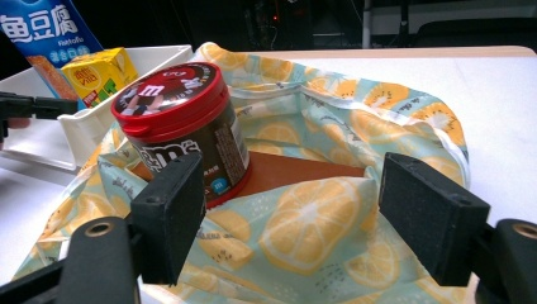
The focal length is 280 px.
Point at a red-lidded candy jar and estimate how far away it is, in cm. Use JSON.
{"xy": [184, 120], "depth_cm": 13.9}
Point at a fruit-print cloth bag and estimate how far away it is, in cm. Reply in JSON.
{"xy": [317, 233], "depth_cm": 12.0}
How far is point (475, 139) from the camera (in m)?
0.257
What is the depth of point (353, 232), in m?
0.131
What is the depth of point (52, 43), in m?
0.391
